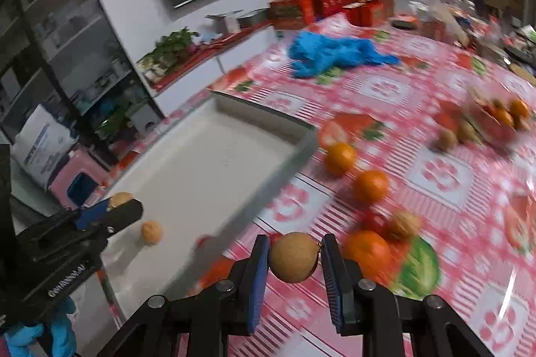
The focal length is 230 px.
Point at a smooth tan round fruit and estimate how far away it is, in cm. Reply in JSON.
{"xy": [294, 257], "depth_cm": 10.4}
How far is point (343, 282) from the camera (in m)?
0.077
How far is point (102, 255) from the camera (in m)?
0.232
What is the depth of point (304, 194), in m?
0.238
